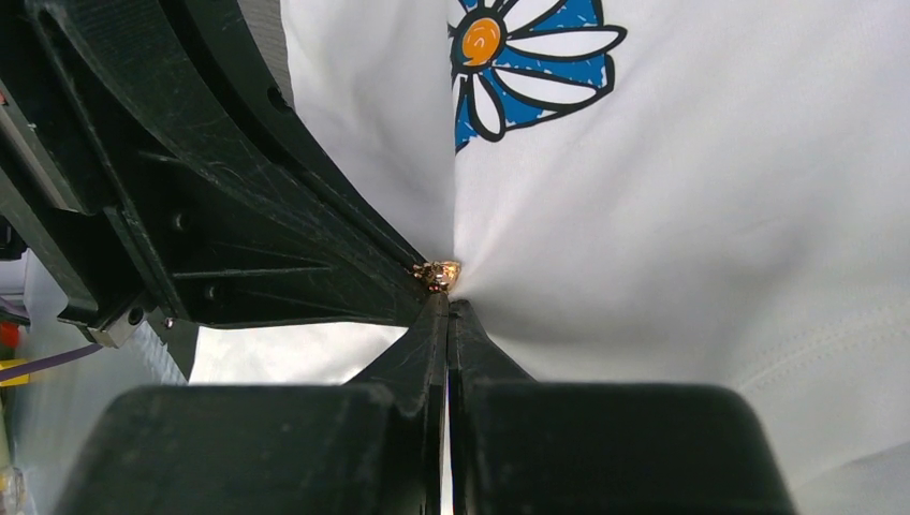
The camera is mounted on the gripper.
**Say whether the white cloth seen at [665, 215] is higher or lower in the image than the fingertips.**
In the image, the white cloth seen at [665, 215] appears higher than the fingertips.

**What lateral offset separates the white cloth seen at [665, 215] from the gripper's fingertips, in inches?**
Something like 2.4 inches right.

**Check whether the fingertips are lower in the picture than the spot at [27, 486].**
No.

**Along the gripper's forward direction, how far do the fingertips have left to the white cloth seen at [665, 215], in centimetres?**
Approximately 1.1 centimetres.

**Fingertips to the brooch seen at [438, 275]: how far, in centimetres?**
Close to 1.3 centimetres.

